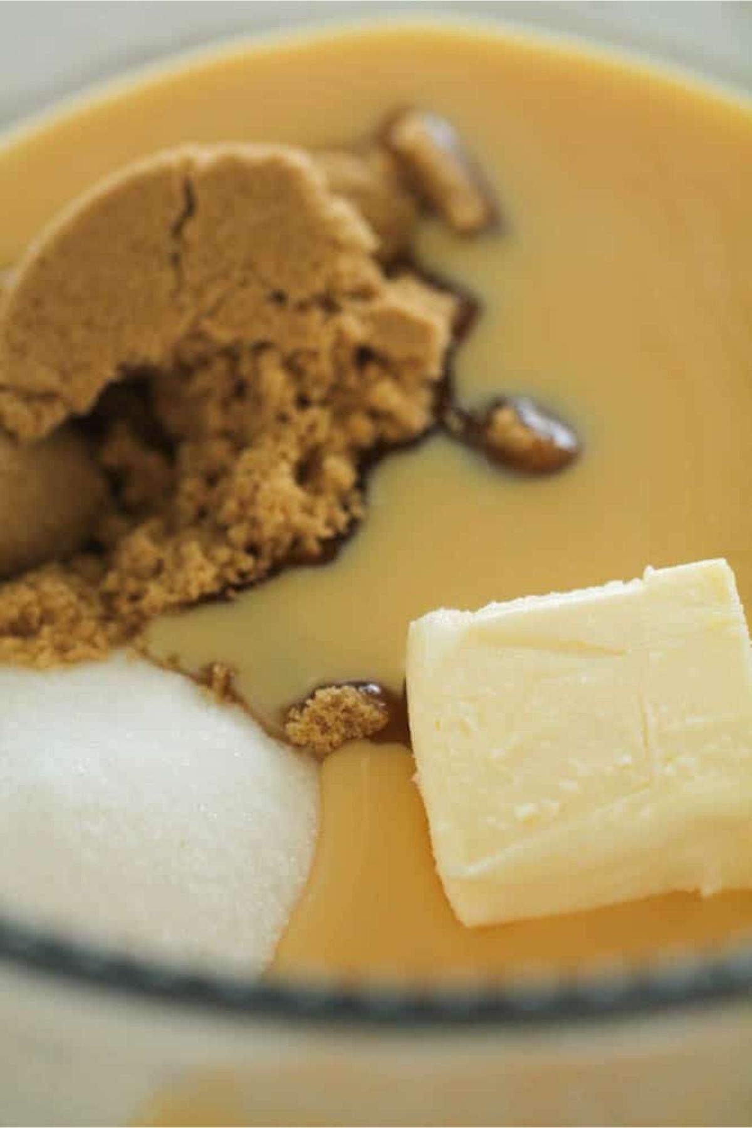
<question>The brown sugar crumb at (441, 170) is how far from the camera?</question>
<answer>~30.7 cm.</answer>
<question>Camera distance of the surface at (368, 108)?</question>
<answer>~31.8 cm.</answer>
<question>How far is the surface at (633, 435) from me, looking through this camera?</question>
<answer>~29.1 cm.</answer>
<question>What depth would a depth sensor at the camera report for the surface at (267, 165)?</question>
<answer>~28.4 cm.</answer>
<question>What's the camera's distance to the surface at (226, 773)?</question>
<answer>~26.5 cm.</answer>
